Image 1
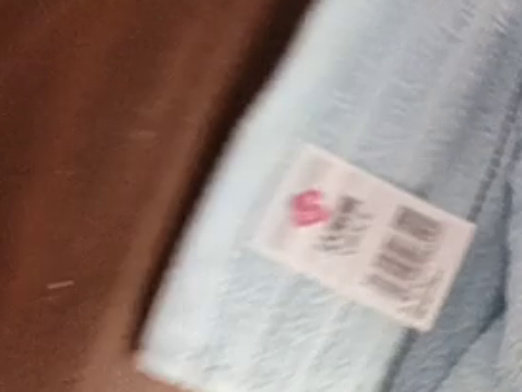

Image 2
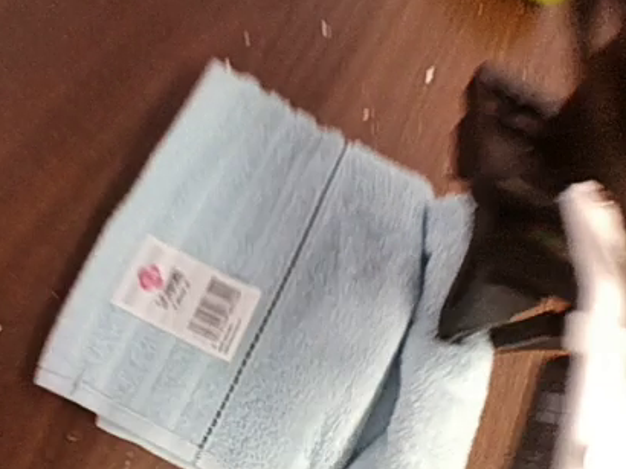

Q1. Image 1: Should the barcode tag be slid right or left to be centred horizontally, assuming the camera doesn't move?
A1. Left

